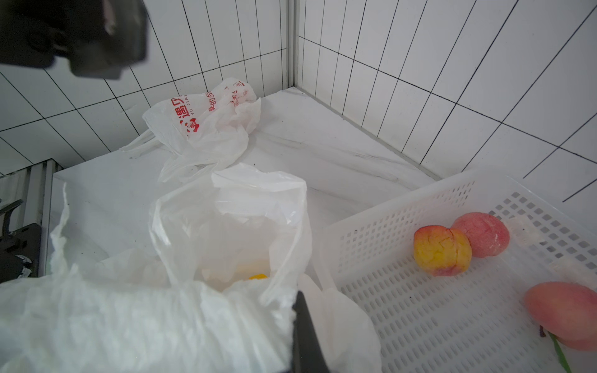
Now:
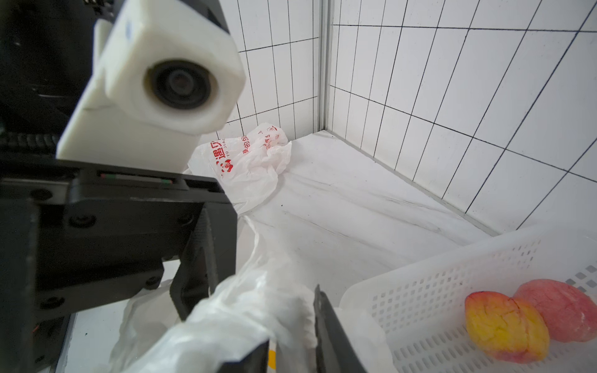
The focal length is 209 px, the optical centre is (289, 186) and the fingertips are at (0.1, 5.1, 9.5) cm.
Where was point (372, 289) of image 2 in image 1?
[338, 231]
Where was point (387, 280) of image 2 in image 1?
[352, 222]
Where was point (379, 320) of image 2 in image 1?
[345, 256]
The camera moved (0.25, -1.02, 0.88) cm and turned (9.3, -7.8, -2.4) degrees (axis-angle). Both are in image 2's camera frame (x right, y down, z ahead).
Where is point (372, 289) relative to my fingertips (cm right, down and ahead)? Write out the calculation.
Match in image 1: (338, 231)
Lens distortion: small, but non-square pixels can throw off triangulation
Estimated depth: about 23.1 cm
Right of the camera: about 9.1 cm
Down from the camera: about 10.7 cm
Offset = (right, down, depth) - fingertips = (9.1, 10.7, 23.1) - (0.1, 5.1, 9.5) = (9.0, 5.6, 13.6) cm
If I closed now, would that point be between the fingertips? no
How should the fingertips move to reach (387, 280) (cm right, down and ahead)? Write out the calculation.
Match in image 1: (352, 222)
Lens distortion: small, but non-square pixels can throw off triangulation
Estimated depth: about 23.6 cm
Right of the camera: about 11.1 cm
Down from the camera: about 10.0 cm
Offset = (right, down, depth) - fingertips = (11.1, 10.0, 23.6) - (0.1, 5.1, 9.5) = (11.0, 4.9, 14.1) cm
If I closed now, would that point be between the fingertips? no
